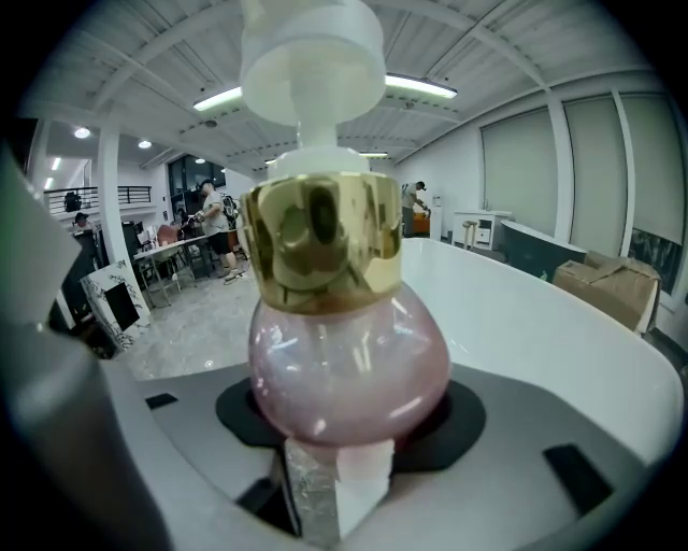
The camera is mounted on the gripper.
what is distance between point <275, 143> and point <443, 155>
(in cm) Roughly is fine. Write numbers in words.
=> Four hundred twenty-seven centimetres.
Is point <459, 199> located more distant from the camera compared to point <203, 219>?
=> Yep.
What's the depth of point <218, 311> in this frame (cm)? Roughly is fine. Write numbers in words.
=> One hundred forty-four centimetres.
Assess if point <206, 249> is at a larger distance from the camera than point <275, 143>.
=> Nope.
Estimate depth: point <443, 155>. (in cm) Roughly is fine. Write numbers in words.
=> Three hundred twelve centimetres.
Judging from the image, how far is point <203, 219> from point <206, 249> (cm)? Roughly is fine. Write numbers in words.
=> One hundred six centimetres.
